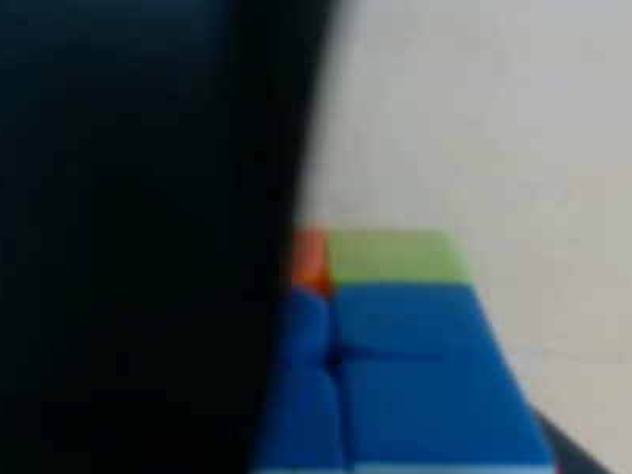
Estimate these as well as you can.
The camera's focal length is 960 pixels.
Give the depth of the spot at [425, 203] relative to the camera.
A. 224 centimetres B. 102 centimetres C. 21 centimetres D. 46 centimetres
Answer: D
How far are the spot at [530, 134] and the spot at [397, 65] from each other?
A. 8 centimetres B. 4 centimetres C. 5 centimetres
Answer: A
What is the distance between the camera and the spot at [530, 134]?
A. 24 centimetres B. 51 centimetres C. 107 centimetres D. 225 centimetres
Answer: B
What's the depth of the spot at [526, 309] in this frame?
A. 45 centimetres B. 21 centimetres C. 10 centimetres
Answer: A
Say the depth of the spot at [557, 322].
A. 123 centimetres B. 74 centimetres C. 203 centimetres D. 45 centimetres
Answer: D
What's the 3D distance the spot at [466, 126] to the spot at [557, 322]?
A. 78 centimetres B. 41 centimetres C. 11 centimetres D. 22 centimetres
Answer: C
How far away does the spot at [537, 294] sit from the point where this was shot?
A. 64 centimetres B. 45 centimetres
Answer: B
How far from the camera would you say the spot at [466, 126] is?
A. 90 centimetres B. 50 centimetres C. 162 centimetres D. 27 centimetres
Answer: B
